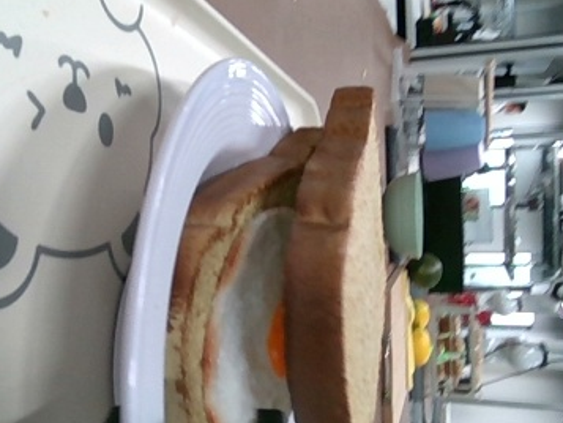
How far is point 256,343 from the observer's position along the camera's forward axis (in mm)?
207

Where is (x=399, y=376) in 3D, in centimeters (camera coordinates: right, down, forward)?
(19.8, 27.9, 104.1)

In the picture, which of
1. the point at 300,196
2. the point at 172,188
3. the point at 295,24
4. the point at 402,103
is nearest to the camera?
the point at 172,188

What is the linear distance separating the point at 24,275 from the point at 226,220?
6.9 centimetres

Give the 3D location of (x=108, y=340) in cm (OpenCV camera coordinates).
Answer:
(-5.6, 4.2, 19.3)

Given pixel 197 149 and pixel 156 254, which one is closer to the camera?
pixel 156 254

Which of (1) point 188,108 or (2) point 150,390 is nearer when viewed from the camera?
(2) point 150,390

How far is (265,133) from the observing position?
0.256m

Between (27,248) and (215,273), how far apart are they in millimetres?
60

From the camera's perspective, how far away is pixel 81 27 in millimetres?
184

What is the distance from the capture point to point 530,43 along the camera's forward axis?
1298mm

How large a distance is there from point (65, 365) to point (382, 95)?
2.997ft

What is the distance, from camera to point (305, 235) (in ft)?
0.659

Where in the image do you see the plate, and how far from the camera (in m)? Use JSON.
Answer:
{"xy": [191, 125], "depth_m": 0.180}

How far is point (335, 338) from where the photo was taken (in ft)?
0.620

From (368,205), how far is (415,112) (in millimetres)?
1014

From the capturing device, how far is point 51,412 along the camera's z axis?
0.163 meters

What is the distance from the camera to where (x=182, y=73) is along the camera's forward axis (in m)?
0.255
